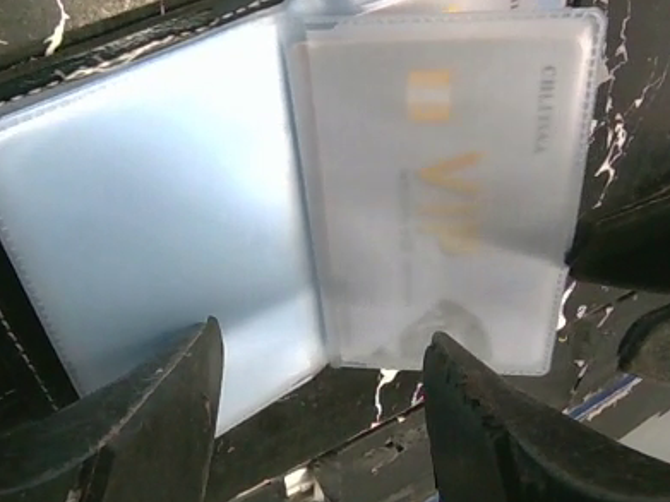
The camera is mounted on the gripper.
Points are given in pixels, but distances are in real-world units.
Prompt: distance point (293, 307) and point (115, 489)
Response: They're about 0.083 m apart.

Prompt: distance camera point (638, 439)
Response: The camera is 0.424 m from point (638, 439).

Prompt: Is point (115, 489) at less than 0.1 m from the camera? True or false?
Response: true

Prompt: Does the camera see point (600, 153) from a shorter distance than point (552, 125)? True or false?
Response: false

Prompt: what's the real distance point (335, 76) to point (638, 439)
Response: About 0.384 m, straight-line.

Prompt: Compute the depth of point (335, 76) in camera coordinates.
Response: Somewhere near 0.128 m.

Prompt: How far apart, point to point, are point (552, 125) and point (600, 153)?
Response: Straight line: 0.114 m.

